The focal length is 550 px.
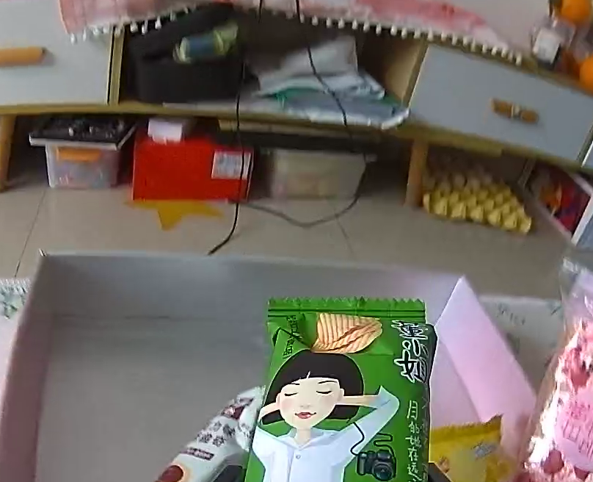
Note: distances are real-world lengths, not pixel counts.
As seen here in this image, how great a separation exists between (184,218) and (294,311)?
0.90 meters

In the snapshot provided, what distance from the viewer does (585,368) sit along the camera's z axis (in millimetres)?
160

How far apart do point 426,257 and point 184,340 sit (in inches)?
32.99

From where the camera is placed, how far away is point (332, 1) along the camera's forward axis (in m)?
0.92

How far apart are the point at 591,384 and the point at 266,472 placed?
0.11 meters

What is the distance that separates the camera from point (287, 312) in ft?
0.45

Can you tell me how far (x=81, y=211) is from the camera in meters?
0.98

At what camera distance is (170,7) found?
2.791 ft

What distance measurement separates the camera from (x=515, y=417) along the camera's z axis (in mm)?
267

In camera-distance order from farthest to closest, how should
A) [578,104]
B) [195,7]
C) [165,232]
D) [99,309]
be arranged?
[578,104], [165,232], [195,7], [99,309]

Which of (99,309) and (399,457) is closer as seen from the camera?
(399,457)

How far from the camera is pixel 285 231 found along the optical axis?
103.9cm

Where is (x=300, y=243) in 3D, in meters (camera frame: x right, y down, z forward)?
(0.007, 0.005, 1.013)

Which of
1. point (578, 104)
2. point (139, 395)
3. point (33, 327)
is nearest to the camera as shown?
point (33, 327)

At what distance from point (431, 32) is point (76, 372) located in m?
0.91

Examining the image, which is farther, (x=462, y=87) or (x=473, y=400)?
(x=462, y=87)

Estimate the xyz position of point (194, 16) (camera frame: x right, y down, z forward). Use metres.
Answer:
(-0.171, -0.384, 0.860)

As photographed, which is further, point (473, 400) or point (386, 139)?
point (386, 139)

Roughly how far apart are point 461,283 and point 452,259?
0.78m

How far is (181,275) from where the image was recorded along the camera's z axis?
0.30 metres

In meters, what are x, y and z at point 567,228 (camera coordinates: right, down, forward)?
(0.711, -0.056, 1.327)

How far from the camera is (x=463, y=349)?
0.32m

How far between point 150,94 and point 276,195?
1.117 ft
